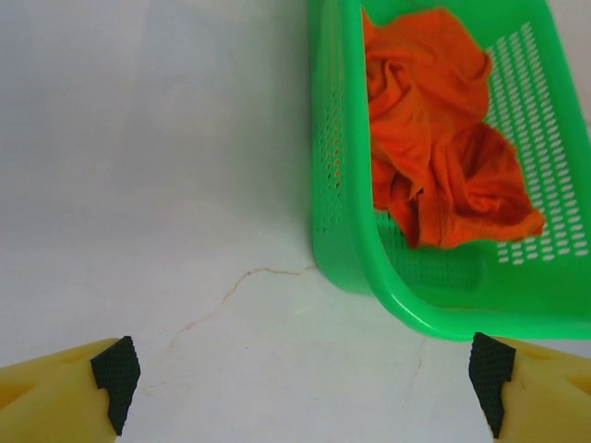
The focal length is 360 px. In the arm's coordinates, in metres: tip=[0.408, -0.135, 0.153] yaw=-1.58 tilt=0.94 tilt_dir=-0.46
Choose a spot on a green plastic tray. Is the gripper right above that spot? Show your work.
Green plastic tray: at (332, 185)
Where the gripper would land: (181, 358)
Gap right in the picture ≈ 0.068 m
Gap up in the picture ≈ 0.099 m
Picture right, in the arm's axes = (cos(yaw), sin(yaw)) = (cos(-1.58), sin(-1.58)) = (-0.009, -1.000)
Picture up, in the arm's axes = (-sin(yaw), cos(yaw)) = (1.000, -0.009)
Move = gap right × picture right + gap up × picture up = 0.068 × (-0.009, -1.000) + 0.099 × (1.000, -0.009) = (0.098, -0.069) m
Target = tip + move = (0.408, -0.135) + (0.098, -0.069) = (0.506, -0.204) m
Distance to move = √(0.098² + (-0.069)²) = 0.120 m
Lined up (within 0.02 m)? 0.120 ≥ 0.02, so no
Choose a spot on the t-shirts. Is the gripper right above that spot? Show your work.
T-shirts: at (434, 174)
Where the gripper would land: (181, 358)
Gap right in the picture ≈ 0.189 m
Gap up in the picture ≈ 0.146 m
Picture right, in the arm's axes = (cos(yaw), sin(yaw)) = (cos(-1.58), sin(-1.58)) = (-0.009, -1.000)
Picture up, in the arm's axes = (-sin(yaw), cos(yaw)) = (1.000, -0.009)
Move = gap right × picture right + gap up × picture up = 0.189 × (-0.009, -1.000) + 0.146 × (1.000, -0.009) = (0.144, -0.190) m
Target = tip + move = (0.408, -0.135) + (0.144, -0.190) = (0.552, -0.325) m
Distance to move = √(0.144² + (-0.190)²) = 0.238 m
Lined up (within 0.02 m)? 0.238 ≥ 0.02, so no
